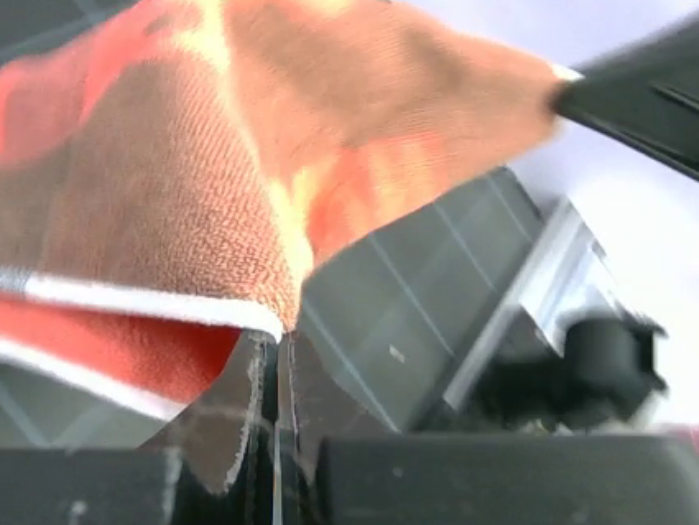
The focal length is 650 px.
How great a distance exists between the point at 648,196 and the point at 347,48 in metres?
0.654

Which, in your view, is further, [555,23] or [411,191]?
[555,23]

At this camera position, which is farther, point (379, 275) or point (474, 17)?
point (474, 17)

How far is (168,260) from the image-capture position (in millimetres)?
155

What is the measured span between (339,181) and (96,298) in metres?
0.109

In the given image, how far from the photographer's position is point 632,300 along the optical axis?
0.862 metres

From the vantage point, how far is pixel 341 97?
0.239 metres

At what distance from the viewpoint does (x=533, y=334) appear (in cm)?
68.1

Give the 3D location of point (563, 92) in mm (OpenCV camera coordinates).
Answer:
(83, -66, 258)

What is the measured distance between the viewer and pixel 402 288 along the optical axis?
0.584 metres

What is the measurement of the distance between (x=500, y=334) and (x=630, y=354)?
150 millimetres

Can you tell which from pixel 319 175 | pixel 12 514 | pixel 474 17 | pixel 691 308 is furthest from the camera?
pixel 691 308

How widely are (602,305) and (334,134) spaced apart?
650 mm

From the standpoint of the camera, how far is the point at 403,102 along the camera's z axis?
246 mm

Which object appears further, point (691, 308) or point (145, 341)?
point (691, 308)

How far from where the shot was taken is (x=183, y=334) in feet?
0.556

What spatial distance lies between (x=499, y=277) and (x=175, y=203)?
0.560 meters

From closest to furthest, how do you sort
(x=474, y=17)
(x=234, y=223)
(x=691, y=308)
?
(x=234, y=223), (x=474, y=17), (x=691, y=308)

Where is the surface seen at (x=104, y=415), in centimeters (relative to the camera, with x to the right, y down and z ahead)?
(-14.8, 9.2, 37.7)

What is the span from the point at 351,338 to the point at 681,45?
334 millimetres

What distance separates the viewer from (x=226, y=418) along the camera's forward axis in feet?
0.295

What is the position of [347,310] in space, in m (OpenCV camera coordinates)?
(-0.002, 0.039, 0.533)

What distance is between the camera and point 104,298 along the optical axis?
0.540ft
